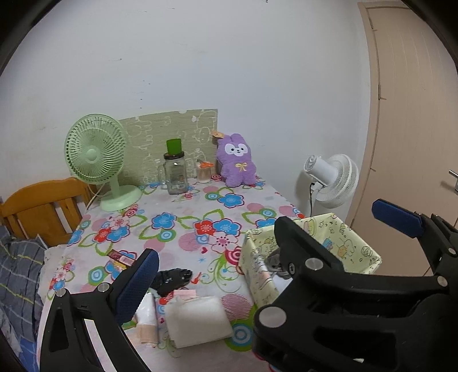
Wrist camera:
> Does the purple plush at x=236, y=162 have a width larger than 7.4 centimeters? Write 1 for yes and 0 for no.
1
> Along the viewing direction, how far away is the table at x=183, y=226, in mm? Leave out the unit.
442
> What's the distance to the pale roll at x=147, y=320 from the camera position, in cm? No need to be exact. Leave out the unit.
20
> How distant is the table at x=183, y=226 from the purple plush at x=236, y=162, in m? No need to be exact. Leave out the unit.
0.32
